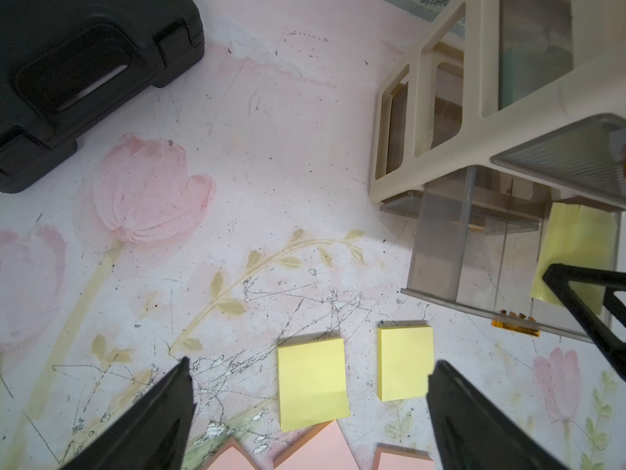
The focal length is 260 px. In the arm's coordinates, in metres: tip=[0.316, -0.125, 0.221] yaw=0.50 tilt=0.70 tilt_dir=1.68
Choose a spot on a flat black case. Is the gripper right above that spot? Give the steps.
Flat black case: pixel (42, 81)
Where the gripper would land: (255, 310)
Error right in the image ≈ -0.186 m
Error up in the image ≈ 0.186 m
Image right, in the arm's axes = (cos(yaw), sin(yaw)) = (cos(0.50), sin(0.50)) = (0.878, 0.479)
Image up, in the arm's axes = (-sin(yaw), cos(yaw)) = (-0.479, 0.878)
Move = error right · image right + error up · image up = -0.186 · (0.878, 0.479) + 0.186 · (-0.479, 0.878) = (-0.252, 0.074) m
New position = tip + move = (0.316, -0.125) + (-0.252, 0.074) = (0.064, -0.051) m
Distance to move = √((-0.252)² + 0.074²) = 0.263 m
Lined up (within 0.02 m)? 0.263 ≥ 0.02, so no
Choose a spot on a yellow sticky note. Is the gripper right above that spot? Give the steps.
Yellow sticky note: pixel (575, 244)
Where the gripper would land: (255, 310)
Error right in the image ≈ 0.235 m
Error up in the image ≈ 0.056 m
Image right, in the arm's axes = (cos(yaw), sin(yaw)) = (cos(0.50), sin(0.50)) = (0.878, 0.479)
Image up, in the arm's axes = (-sin(yaw), cos(yaw)) = (-0.479, 0.878)
Move = error right · image right + error up · image up = 0.235 · (0.878, 0.479) + 0.056 · (-0.479, 0.878) = (0.180, 0.162) m
New position = tip + move = (0.316, -0.125) + (0.180, 0.162) = (0.496, 0.037) m
Distance to move = √(0.180² + 0.162²) = 0.242 m
Lined up (within 0.02 m)? 0.242 ≥ 0.02, so no
